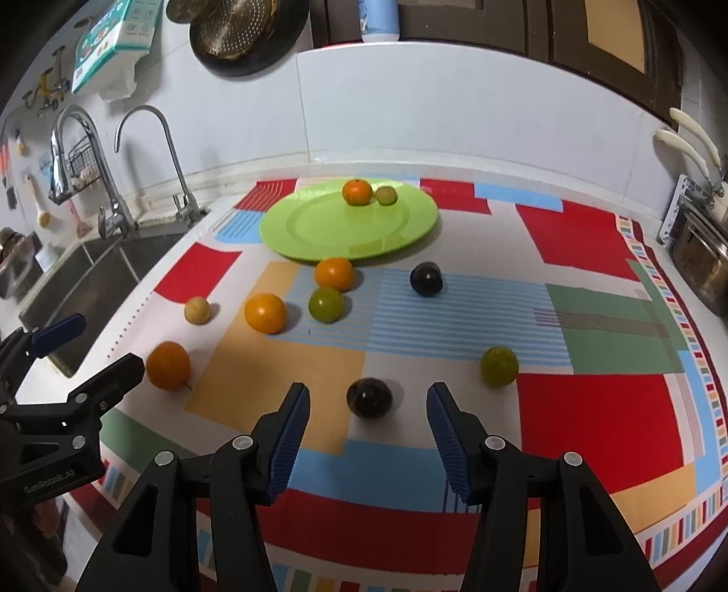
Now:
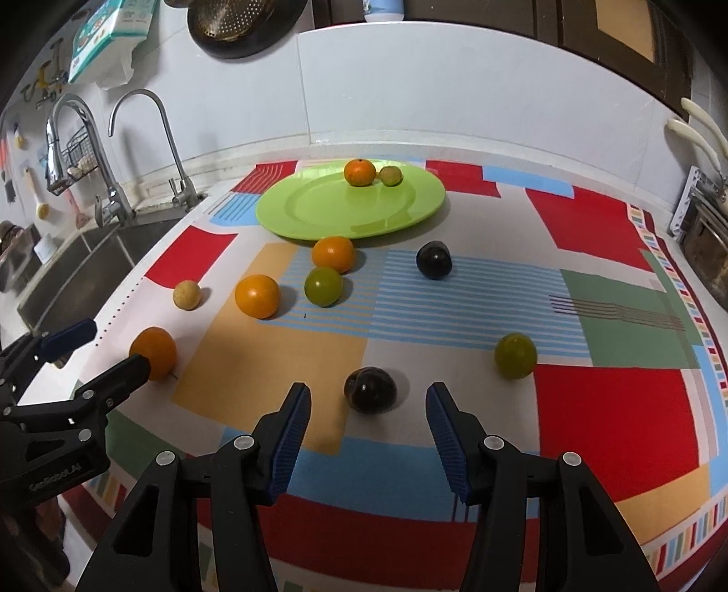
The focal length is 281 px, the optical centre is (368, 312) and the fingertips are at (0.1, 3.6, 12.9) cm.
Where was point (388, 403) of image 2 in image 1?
[385, 409]
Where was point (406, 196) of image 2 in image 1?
[400, 217]
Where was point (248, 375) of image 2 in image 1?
[258, 385]
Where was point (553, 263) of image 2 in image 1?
[539, 278]
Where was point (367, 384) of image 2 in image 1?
[367, 392]
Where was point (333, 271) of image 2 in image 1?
[334, 290]
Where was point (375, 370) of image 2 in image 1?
[373, 380]
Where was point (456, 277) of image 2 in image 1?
[447, 294]
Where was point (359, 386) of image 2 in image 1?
[360, 394]
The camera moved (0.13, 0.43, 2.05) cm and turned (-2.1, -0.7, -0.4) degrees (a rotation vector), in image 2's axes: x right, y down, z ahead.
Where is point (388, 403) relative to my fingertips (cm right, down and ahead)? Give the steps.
Same point in image 1: (385, 409)
Lens distortion: small
With the camera's turn undone = (385, 409) rotated by (2.1, 0.7, 0.4) degrees = (388, 398)
Shift in y = 398 − 403 = -5 px, too small to triangulate
Depth by eye ≈ 13.6 cm
Right of the camera ≈ 1.0 cm
Down from the camera ≈ 4.6 cm
From the fingertips = (right, down, depth) − fingertips = (1.0, 4.6, 13.6) − (0.1, 3.6, 12.9) = (0.9, 1.0, 0.7) cm
If I closed now, would that point be between the fingertips? maybe
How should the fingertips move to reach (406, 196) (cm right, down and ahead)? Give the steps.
Same point in image 1: (400, 217)
Lens distortion: small
With the camera's turn undone = (400, 217) rotated by (2.1, 0.7, 0.4) degrees = (405, 205)
Shift in y = 205 − 196 = 9 px, too small to triangulate
Depth by eye ≈ 29.8 cm
Right of the camera ≈ 4.3 cm
Down from the camera ≈ -13.2 cm
From the fingertips = (right, down, depth) − fingertips = (4.3, -13.2, 29.8) − (0.1, 3.6, 12.9) = (4.2, -16.8, 16.9) cm
If I closed now, would that point be between the fingertips? no
